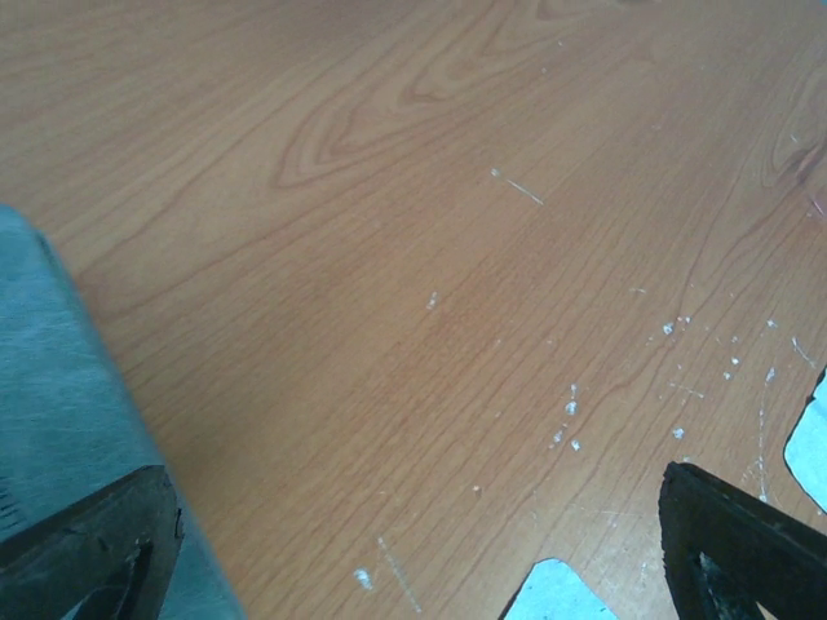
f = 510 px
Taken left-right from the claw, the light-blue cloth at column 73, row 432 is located 95mm left.
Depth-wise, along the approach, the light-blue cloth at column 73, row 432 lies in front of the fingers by 39mm.
